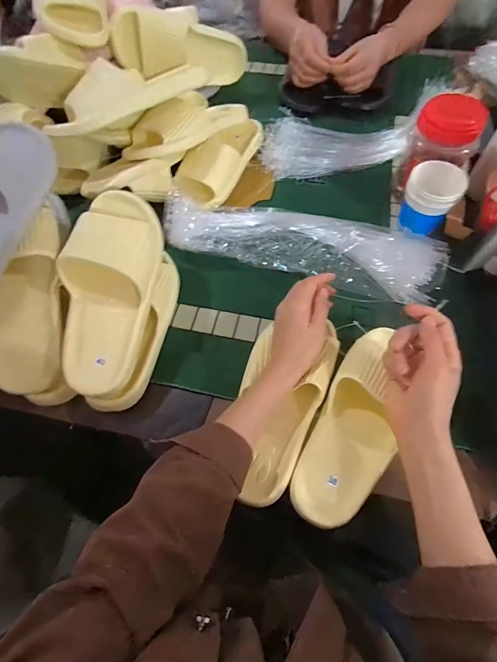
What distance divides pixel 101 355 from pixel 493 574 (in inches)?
17.04

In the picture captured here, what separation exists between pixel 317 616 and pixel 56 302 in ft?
1.469

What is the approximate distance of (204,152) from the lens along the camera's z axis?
61.6cm

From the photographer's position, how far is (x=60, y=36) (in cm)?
54.2

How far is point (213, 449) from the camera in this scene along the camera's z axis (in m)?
0.363

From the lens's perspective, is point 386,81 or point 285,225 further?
point 386,81

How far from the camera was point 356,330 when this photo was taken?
18.89 inches

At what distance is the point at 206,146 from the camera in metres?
0.619

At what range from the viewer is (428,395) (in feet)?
1.071

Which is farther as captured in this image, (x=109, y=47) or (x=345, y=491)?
(x=109, y=47)

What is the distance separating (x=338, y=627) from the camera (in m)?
0.317

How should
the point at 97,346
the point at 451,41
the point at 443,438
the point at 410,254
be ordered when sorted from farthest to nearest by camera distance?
1. the point at 451,41
2. the point at 410,254
3. the point at 97,346
4. the point at 443,438

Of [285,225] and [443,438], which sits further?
[285,225]

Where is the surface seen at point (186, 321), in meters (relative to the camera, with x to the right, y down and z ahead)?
(-0.090, -0.014, 0.501)

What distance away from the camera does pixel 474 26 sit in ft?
3.513

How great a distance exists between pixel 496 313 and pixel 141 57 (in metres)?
0.707

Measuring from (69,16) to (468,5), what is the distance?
117.7cm

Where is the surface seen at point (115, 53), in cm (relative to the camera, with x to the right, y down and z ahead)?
(-23.5, -49.0, 61.1)

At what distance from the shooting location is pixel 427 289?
466 millimetres

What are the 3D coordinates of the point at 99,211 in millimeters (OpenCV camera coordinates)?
(-195, -157, 455)

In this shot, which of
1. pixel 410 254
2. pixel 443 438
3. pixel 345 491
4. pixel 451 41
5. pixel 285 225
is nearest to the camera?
pixel 443 438

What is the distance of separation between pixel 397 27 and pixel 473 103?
0.334 m
